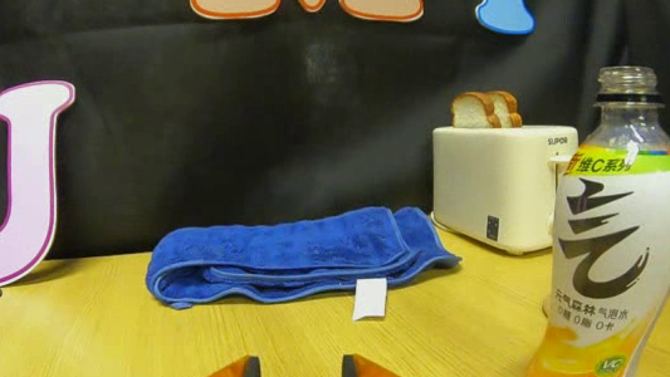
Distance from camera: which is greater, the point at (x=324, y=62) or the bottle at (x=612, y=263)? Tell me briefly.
The point at (x=324, y=62) is more distant.
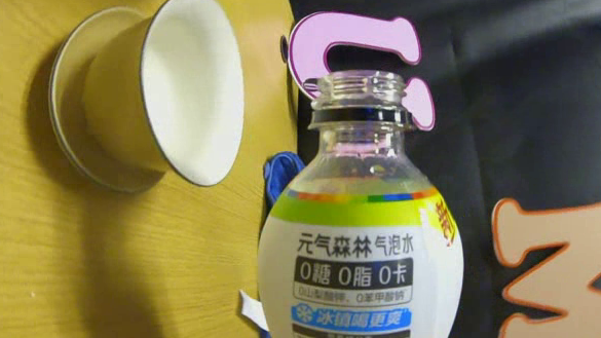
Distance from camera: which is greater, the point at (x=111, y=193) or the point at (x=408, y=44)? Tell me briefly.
The point at (x=408, y=44) is more distant.
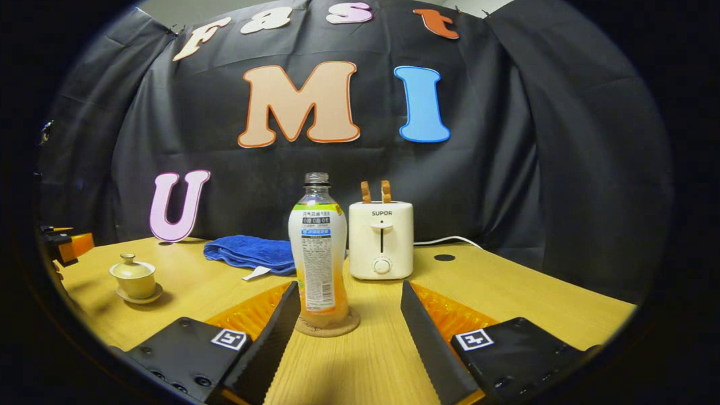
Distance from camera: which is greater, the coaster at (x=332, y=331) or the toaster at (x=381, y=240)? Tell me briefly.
The toaster is more distant.
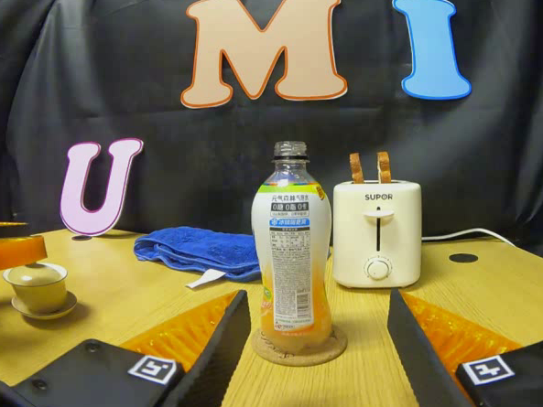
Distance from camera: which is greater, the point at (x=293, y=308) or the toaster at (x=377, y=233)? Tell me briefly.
The toaster at (x=377, y=233) is more distant.
